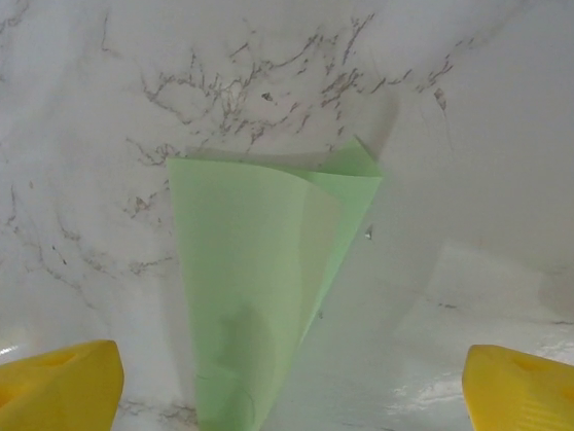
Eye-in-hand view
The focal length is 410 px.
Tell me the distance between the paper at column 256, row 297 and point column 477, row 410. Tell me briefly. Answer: The distance is about 0.088 m.
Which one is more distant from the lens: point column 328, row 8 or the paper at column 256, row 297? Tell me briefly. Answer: It would be the paper at column 256, row 297.
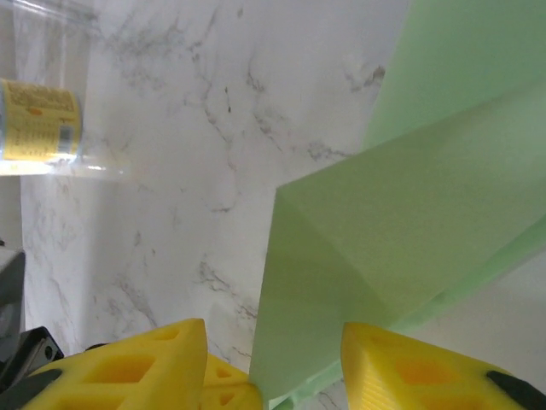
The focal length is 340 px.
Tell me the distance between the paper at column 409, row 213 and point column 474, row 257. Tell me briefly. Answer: The distance is about 0.022 m.
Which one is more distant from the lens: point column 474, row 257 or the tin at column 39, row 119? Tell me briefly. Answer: It would be the tin at column 39, row 119.
